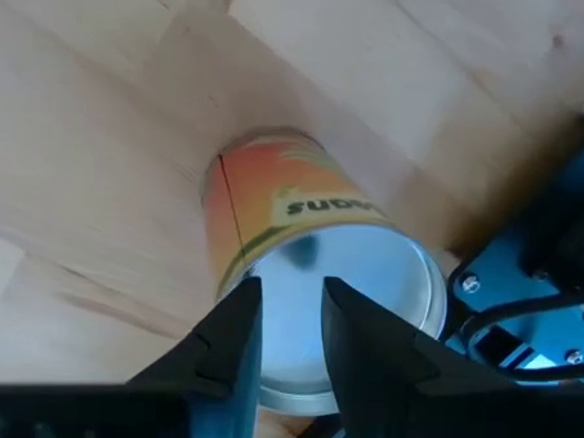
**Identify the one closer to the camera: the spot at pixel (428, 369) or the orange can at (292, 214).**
spot at pixel (428, 369)

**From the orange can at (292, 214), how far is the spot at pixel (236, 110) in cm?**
8.7

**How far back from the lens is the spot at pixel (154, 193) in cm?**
19.4

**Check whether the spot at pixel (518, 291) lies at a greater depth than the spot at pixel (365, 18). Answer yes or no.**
yes

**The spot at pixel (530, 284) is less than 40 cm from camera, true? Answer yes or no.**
yes

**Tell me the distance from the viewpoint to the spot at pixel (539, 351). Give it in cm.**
24.4

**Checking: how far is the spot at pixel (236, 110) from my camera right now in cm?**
18.5

